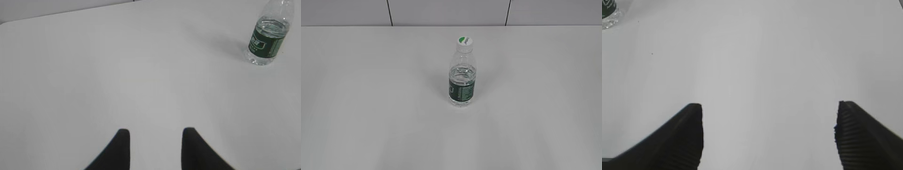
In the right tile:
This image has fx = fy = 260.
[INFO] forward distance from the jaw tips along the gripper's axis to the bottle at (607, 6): 327 millimetres
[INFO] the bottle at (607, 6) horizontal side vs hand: Left
